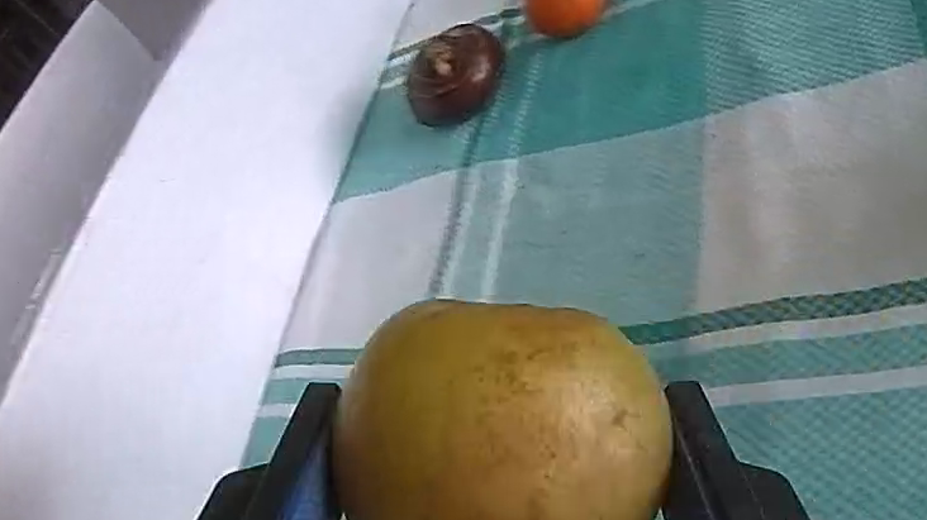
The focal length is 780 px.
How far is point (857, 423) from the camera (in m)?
0.163
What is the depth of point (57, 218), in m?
0.524
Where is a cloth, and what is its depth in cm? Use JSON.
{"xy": [792, 168], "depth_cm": 21.8}
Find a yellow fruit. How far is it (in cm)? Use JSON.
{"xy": [503, 437], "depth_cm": 8.8}
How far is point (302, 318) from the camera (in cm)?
31.1
